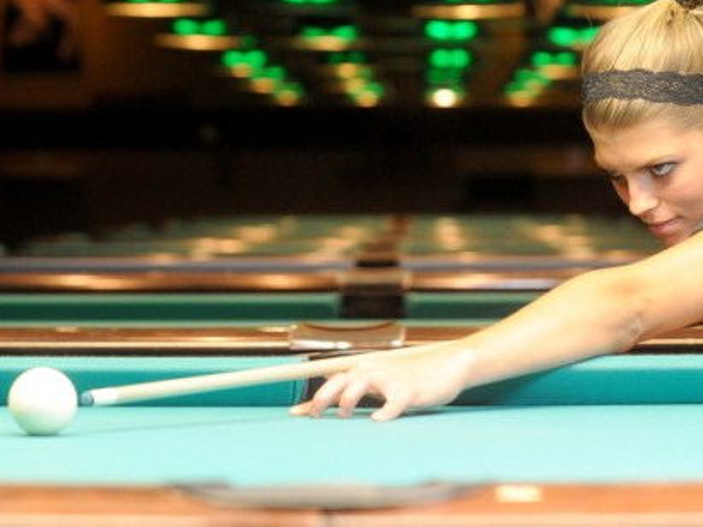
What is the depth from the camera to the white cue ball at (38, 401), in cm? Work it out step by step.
Edges: (6, 401), (79, 401)
True size parallel to the image plane ≈ 8.5 cm
Size in the image = 79 - 6 = 73 px
Focal length ≈ 1860 px
Distance = focal length × true size / size in the image = 1860 × 8.5 / 73 = 216.6 cm
